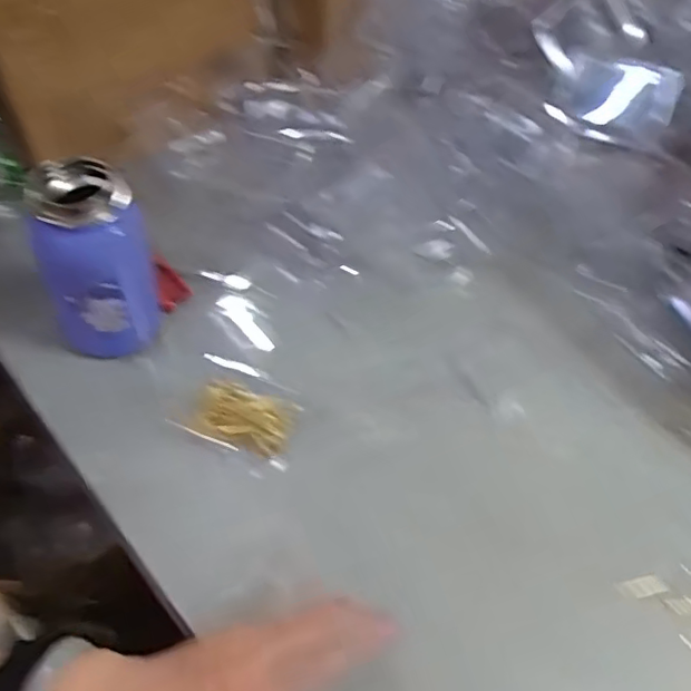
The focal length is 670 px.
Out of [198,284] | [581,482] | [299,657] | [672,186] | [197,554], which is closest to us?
[299,657]

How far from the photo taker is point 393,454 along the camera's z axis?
49.8 cm

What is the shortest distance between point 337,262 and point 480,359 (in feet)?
0.513

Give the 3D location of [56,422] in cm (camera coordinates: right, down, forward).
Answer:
(-21.6, 5.8, 50.2)

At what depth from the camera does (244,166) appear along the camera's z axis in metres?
0.630

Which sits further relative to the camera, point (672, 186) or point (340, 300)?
point (672, 186)

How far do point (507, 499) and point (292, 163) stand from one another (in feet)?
1.158

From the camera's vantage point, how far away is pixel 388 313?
0.587 metres

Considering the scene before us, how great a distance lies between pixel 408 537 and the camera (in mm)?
454

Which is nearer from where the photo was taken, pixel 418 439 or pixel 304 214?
pixel 418 439

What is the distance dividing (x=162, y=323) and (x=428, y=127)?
31.2 cm

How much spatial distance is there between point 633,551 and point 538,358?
0.172 meters

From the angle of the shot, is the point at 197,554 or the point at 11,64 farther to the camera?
the point at 11,64

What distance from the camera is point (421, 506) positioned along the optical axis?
0.471m

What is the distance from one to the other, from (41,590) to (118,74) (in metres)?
0.514

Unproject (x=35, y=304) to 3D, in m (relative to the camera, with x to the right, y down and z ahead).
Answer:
(-0.263, -0.034, 0.570)

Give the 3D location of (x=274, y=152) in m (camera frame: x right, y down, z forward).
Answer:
(-0.066, -0.180, 0.625)

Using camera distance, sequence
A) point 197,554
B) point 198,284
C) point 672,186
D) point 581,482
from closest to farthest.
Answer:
1. point 197,554
2. point 581,482
3. point 198,284
4. point 672,186

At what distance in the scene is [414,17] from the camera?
0.649 meters

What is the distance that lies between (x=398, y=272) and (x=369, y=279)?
0.029 m

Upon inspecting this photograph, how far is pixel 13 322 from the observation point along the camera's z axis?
1.823 ft

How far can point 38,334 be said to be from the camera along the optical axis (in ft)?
1.801

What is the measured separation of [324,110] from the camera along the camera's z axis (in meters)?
0.660
